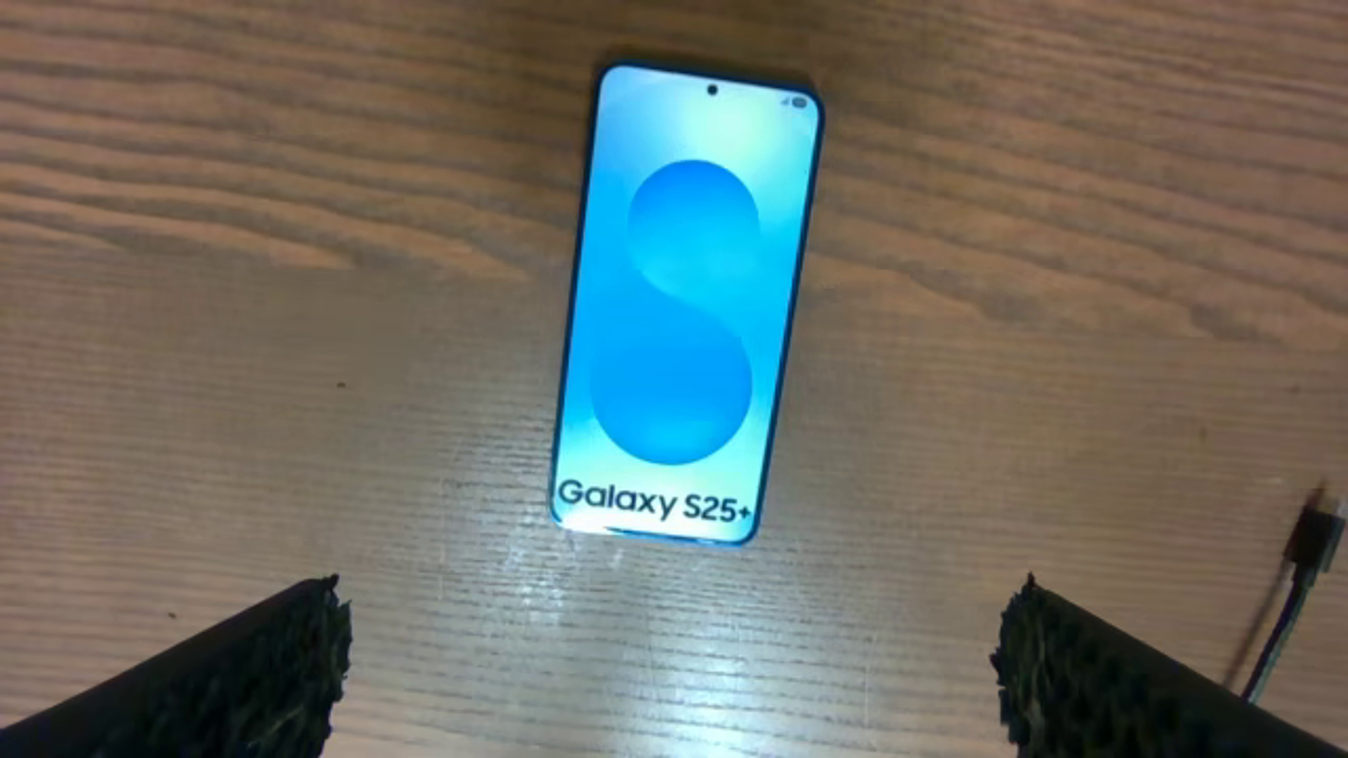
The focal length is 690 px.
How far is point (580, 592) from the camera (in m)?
0.255
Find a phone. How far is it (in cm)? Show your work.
Location: (704, 140)
Edge pixels: (652, 536), (714, 77)
Span in pixels = sqrt((714 - 652)^2 + (536 - 77)^2) = 463 px
Physical span ≈ 15.5 cm
Depth = focal length * physical span / span in pixels = 690 * 15.5 / 463 = 23.1 cm
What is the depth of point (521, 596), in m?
0.253
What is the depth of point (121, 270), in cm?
22.6
